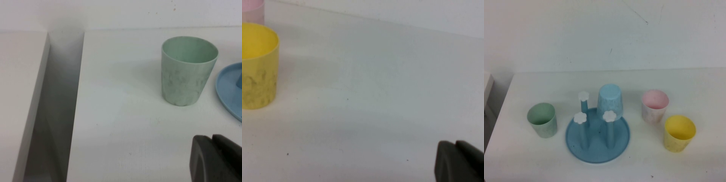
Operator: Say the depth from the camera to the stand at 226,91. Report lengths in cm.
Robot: 39.8 cm.
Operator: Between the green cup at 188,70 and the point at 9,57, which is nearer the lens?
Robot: The green cup at 188,70.
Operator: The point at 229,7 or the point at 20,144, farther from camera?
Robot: The point at 229,7.
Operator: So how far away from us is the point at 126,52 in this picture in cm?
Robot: 52.0 cm.
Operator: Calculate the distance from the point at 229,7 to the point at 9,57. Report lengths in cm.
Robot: 54.8 cm.
